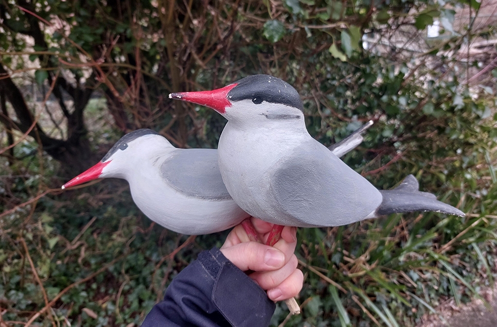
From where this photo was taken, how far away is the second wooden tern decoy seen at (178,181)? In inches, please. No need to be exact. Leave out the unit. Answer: 12
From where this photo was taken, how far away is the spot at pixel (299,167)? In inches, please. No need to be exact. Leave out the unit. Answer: 10
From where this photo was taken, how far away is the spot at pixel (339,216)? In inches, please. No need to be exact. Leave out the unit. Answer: 10
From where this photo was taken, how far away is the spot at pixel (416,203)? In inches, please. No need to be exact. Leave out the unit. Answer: 11
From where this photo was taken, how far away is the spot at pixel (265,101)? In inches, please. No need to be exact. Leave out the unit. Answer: 10
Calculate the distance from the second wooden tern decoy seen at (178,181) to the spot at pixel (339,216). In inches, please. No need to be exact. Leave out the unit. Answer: 6
